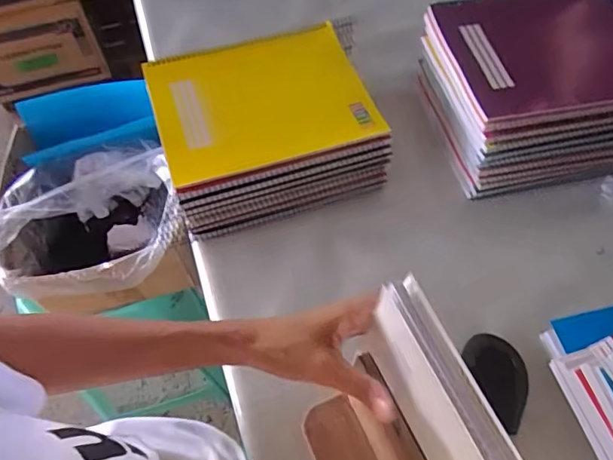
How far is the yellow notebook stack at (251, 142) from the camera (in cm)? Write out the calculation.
Endpoints: (164, 155), (370, 96)
Actual span ~ 27.2 cm
Span in the image = sqrt((370 - 164)**2 + (155 - 96)**2) = 214 px
Focal length ~ 500 px
Distance from the camera = focal length * actual span / span in the image = 500 * 27.2 / 214 = 63.6 cm
